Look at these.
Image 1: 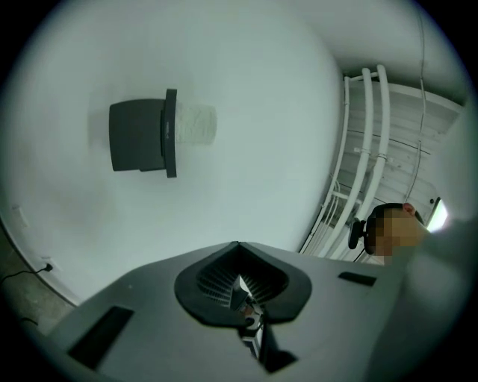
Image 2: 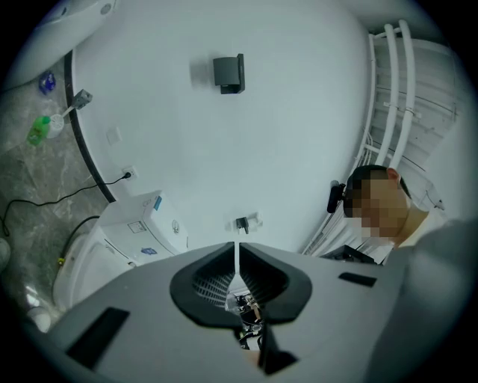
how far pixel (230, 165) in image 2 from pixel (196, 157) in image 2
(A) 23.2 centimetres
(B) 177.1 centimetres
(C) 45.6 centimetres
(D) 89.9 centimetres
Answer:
(A) 23.2 centimetres
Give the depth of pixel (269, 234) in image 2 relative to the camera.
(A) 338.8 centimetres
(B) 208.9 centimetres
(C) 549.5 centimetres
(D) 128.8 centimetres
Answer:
(D) 128.8 centimetres
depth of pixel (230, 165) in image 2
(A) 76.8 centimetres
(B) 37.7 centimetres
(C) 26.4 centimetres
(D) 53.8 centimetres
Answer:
(A) 76.8 centimetres
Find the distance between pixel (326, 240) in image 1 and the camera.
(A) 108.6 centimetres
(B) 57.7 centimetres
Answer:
(A) 108.6 centimetres
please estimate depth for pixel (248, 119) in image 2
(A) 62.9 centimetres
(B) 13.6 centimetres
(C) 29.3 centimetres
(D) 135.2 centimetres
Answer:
(A) 62.9 centimetres
